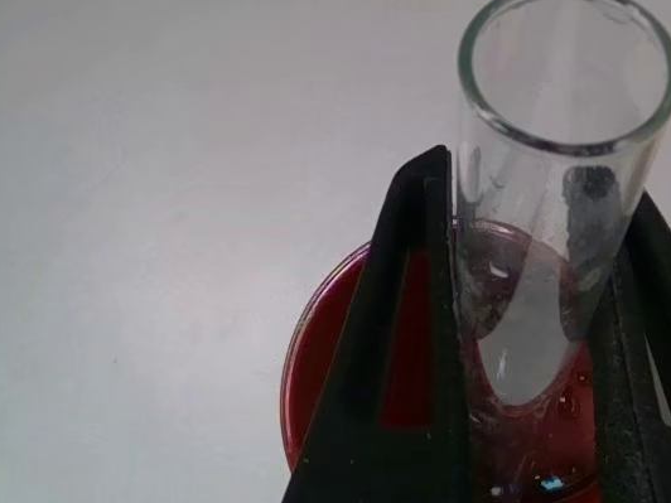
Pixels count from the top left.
distance from camera to the spot at pixel (175, 280) (cm)?
~32.0 cm.
distance from camera to the spot at pixel (428, 497) (cm)?
~7.7 cm.
distance from camera to the spot at pixel (313, 22) (cm)?
~31.3 cm.
distance from camera to the spot at pixel (276, 8) (cm)?
~32.1 cm.
